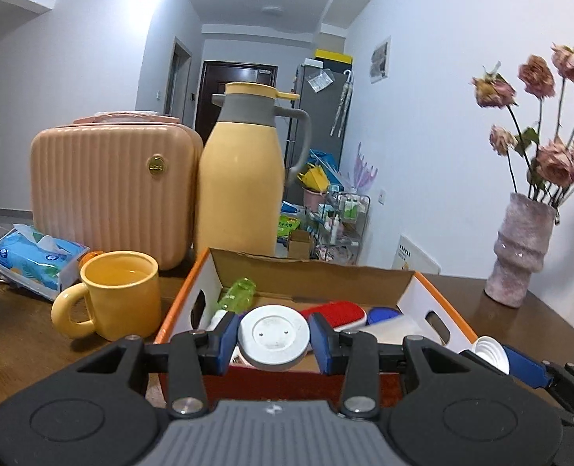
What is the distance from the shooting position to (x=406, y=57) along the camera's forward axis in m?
1.53

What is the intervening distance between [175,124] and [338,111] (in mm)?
2710

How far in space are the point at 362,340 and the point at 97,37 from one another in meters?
3.19

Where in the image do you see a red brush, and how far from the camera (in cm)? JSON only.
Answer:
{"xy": [335, 311], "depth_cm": 37.1}

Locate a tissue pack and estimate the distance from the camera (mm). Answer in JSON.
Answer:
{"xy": [35, 255], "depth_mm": 295}

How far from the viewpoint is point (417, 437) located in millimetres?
44

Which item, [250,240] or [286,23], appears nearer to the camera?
[250,240]

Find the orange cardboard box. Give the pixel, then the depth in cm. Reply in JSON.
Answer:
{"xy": [439, 299], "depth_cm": 35.8}

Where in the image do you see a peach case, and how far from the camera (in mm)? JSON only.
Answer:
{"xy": [112, 189], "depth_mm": 384}

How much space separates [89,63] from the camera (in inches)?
78.02

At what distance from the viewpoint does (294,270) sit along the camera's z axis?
427 millimetres

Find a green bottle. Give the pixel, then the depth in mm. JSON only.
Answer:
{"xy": [238, 294], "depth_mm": 388}

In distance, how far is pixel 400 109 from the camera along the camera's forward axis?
164.9 cm

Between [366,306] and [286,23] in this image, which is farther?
[286,23]

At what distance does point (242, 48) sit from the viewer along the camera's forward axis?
390.5 centimetres

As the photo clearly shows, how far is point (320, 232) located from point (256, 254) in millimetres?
1909

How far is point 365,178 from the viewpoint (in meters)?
2.19

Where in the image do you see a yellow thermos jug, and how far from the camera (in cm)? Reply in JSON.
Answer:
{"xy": [242, 177], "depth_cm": 41.3}

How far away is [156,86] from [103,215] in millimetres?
2857

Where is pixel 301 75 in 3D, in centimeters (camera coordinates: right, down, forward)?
(16.1, -159.5, 267.9)

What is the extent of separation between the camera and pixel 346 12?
2567mm

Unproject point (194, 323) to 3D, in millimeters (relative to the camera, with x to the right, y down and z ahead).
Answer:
(-98, 96, 293)

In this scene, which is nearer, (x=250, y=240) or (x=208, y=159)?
(x=208, y=159)
